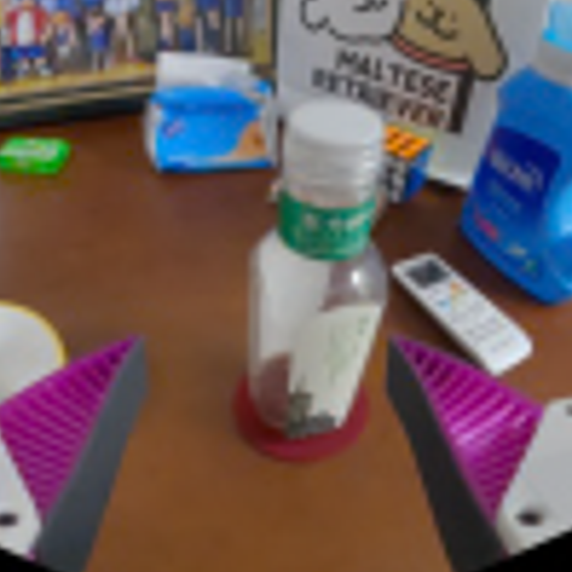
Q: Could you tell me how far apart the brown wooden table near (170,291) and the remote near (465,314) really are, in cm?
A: 23.0 centimeters
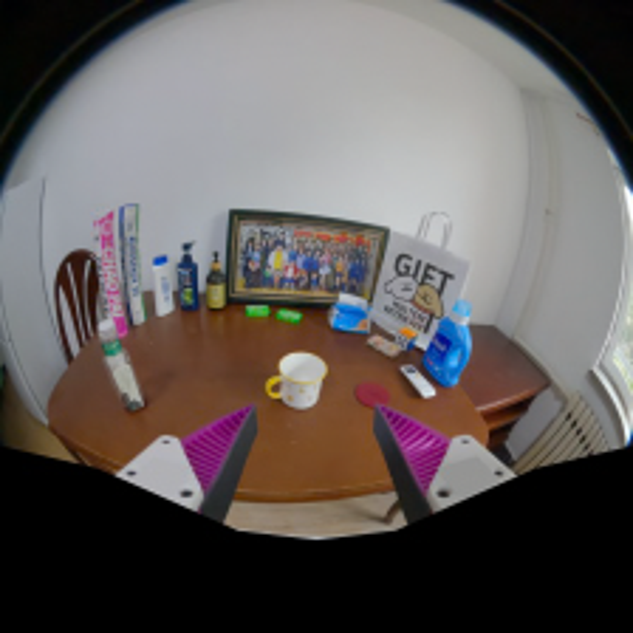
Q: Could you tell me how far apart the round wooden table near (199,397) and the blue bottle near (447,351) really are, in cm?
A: 64.3 centimeters
